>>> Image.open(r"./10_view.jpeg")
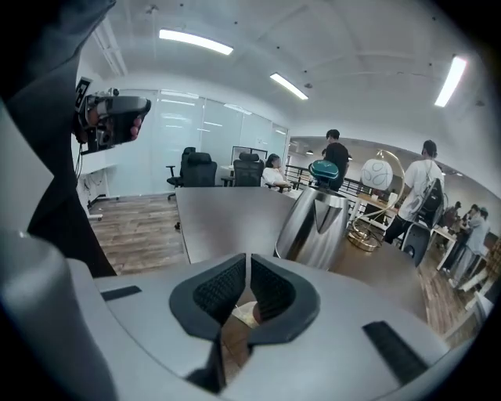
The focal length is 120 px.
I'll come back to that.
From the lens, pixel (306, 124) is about 3.61 m away.
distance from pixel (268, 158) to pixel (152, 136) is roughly 2.55 m
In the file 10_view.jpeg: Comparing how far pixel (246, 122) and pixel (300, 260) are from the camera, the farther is pixel (246, 122).
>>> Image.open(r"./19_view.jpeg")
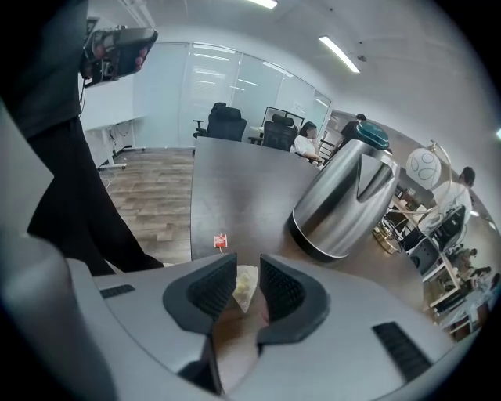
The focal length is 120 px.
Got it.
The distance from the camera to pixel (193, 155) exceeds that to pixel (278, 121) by 0.72 m.
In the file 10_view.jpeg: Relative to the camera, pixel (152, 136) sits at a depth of 2.00 m.
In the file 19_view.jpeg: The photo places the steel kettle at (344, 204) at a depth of 0.15 m.
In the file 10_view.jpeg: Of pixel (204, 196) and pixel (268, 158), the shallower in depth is pixel (204, 196).
